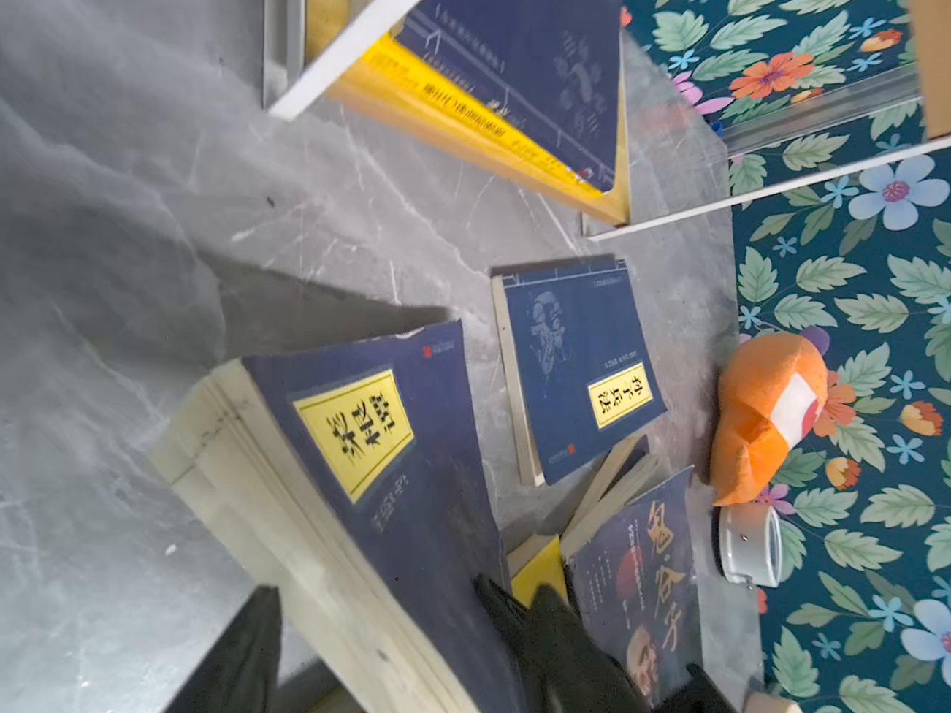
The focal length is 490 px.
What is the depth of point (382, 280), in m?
0.257
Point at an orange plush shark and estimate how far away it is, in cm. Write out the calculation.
Position in the image: (774, 377)
Edge pixels: (762, 489), (778, 334)
Apparent size = √((778 − 762)² + (489 − 334)²) = 156 px
True size ≈ 16.4 cm
Distance = focal length × true size ÷ apparent size = 490 × 16.4 ÷ 156 = 51.5 cm
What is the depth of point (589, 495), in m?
0.371
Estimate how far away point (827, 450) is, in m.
0.654
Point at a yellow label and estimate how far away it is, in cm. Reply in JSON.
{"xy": [619, 392], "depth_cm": 38.8}
